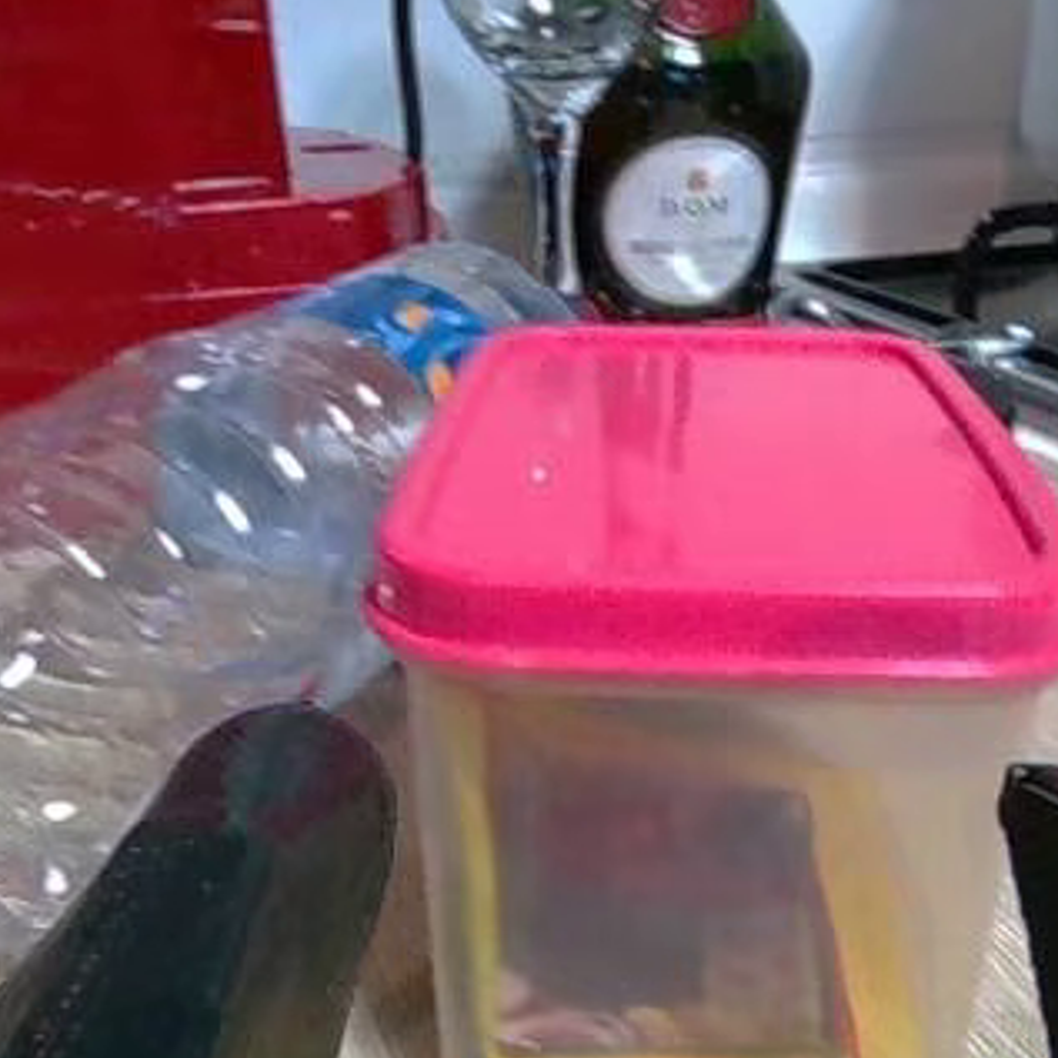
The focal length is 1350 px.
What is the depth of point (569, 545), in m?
0.13
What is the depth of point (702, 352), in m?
0.20
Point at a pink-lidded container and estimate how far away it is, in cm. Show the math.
Location: (725, 735)
Endpoints: (412, 727), (1015, 757)
Apparent size = √((1015 - 412)² + (757 - 727)²) = 604 px
Real size ≈ 5.8 cm
Depth = focal length · real size / apparent size = 1350 · 5.8 / 604 = 13.0 cm
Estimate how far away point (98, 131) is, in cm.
29.4
